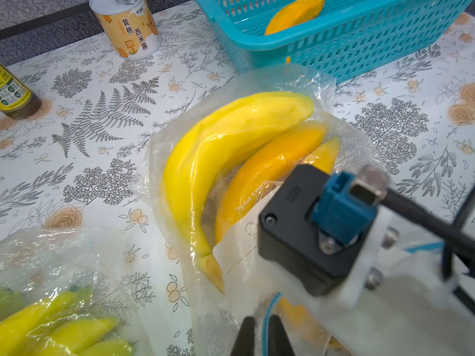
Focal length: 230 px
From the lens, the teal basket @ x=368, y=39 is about 247 mm away.
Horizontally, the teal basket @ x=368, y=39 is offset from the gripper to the right.
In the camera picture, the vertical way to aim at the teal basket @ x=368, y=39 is up.
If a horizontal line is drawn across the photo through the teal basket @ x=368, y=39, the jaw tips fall below it.
